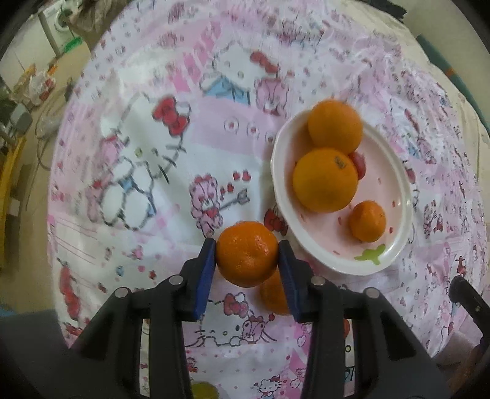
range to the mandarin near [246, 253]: 112 millimetres
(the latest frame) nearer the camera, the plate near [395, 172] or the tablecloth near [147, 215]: the tablecloth
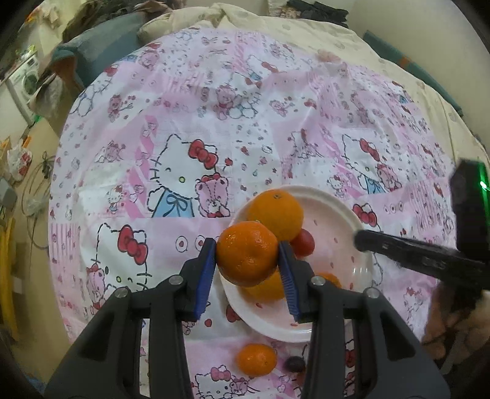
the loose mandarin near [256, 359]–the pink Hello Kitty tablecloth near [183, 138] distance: 310 millimetres
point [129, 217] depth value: 197 millimetres
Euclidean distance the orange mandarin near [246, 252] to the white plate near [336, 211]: 184 millimetres
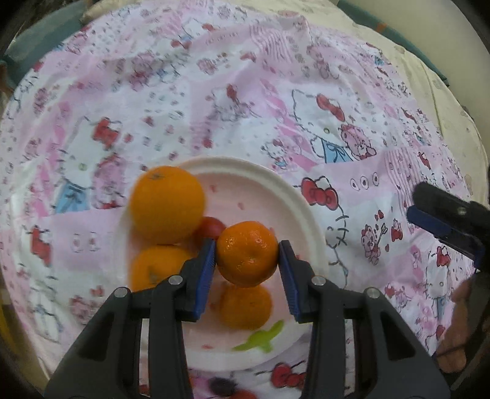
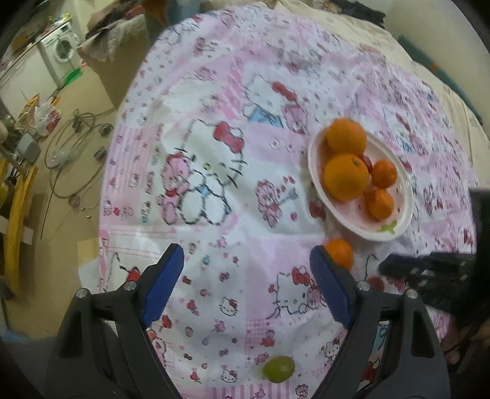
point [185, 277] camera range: 158 millimetres
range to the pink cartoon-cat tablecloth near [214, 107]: 239 millimetres
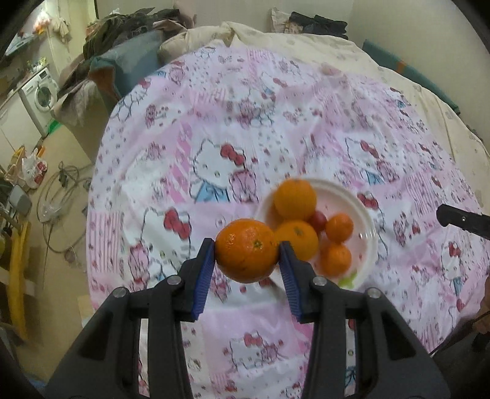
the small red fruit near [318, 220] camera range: 262 millimetres
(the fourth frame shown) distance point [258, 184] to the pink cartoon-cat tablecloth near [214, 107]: 127 millimetres
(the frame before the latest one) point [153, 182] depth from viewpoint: 202 millimetres
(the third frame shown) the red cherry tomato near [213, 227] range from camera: 155 millimetres
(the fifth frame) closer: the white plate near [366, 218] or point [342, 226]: point [342, 226]
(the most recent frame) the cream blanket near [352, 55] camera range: 773 millimetres
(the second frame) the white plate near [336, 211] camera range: 243 millimetres
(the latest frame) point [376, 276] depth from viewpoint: 225 millimetres
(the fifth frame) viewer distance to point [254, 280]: 111 millimetres
